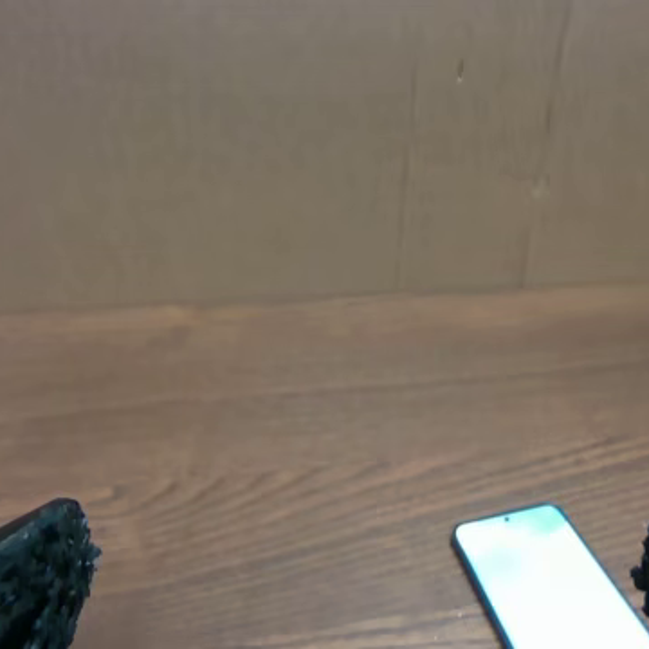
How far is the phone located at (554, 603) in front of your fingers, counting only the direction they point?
15.0 cm.
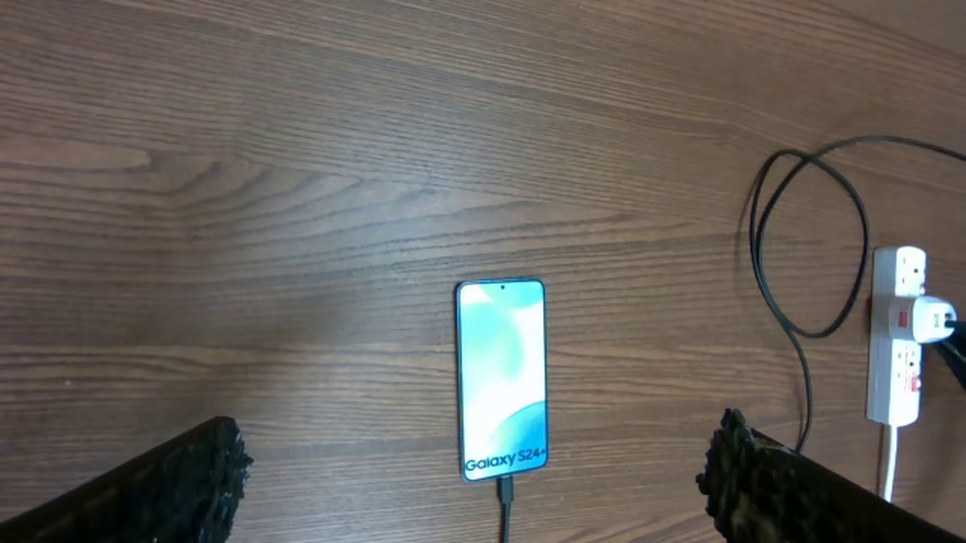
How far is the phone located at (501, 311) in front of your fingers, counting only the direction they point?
26.7 cm.
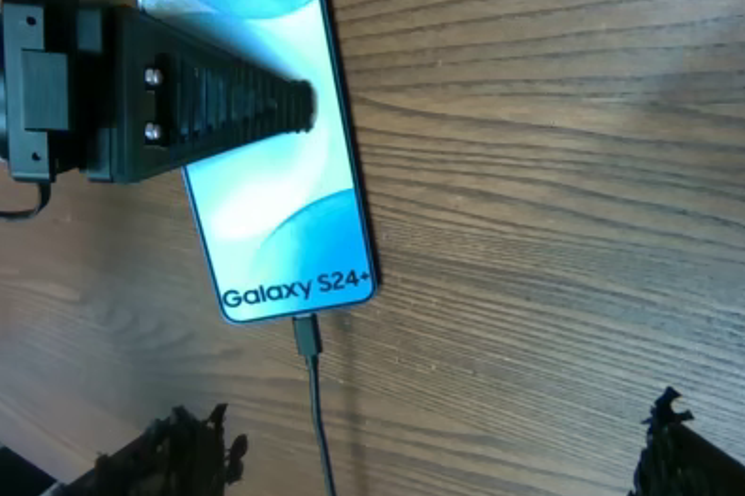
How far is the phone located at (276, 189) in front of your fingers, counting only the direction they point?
19.5 cm.
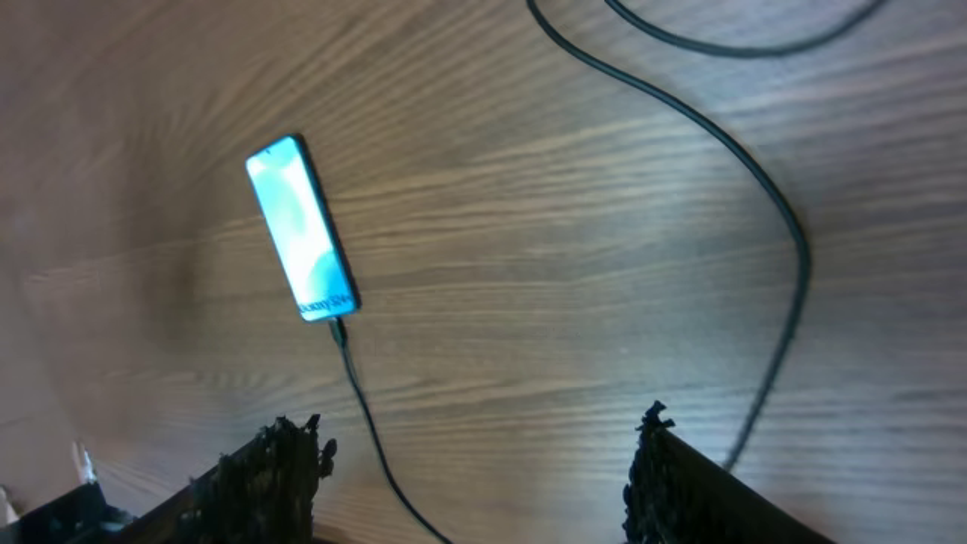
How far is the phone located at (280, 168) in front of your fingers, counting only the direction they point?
34.4 cm.
